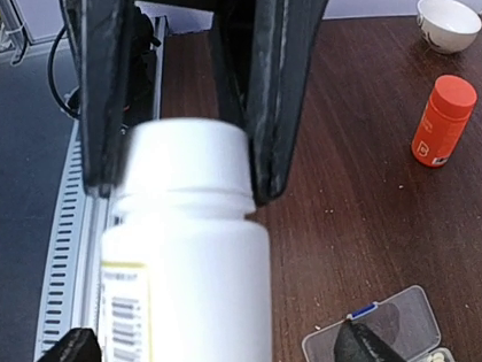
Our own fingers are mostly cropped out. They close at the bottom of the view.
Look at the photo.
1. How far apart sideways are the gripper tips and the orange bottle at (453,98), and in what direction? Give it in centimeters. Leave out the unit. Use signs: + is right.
26
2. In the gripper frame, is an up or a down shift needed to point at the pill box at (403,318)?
down
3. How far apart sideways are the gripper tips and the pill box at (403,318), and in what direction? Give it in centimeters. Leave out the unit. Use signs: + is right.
19
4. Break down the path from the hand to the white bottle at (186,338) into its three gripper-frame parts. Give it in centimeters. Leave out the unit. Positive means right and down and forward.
(-1, -4, -2)
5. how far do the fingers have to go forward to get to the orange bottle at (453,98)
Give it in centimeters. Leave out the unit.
29
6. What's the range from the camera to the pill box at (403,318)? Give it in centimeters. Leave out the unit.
32
